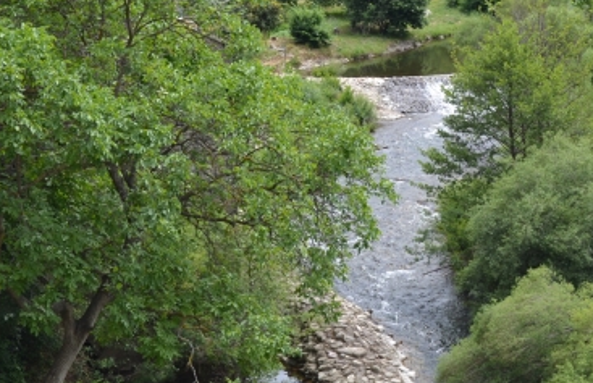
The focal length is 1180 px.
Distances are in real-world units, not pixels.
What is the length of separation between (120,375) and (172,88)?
9024mm

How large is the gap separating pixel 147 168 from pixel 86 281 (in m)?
1.40

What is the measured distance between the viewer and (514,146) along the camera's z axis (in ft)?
91.8

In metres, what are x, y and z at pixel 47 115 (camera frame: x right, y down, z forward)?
(-2.62, -0.80, 12.50)

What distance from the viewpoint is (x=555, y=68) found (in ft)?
93.2

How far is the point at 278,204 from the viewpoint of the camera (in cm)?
1359

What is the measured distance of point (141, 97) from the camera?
43.2ft

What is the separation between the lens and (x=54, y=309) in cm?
1722

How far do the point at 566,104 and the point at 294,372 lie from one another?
9.65 metres

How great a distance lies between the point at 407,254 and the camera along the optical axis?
95.2 ft

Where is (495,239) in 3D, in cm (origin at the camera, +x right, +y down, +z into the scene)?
(414, 101, 2455)

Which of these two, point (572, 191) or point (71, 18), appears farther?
point (572, 191)

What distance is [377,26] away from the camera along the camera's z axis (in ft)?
181

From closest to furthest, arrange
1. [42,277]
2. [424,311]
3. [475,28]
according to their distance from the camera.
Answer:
[42,277]
[424,311]
[475,28]

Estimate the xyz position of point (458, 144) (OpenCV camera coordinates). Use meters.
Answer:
(3.95, -1.14, 28.69)

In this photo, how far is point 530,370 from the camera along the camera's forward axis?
70.9 ft

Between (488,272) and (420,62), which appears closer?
(488,272)

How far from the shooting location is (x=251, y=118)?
13.1 m

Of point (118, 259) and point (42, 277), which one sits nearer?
point (118, 259)

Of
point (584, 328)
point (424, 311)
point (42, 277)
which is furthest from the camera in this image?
point (424, 311)

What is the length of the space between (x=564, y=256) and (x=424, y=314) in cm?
401

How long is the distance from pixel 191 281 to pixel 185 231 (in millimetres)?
594

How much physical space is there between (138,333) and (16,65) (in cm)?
513
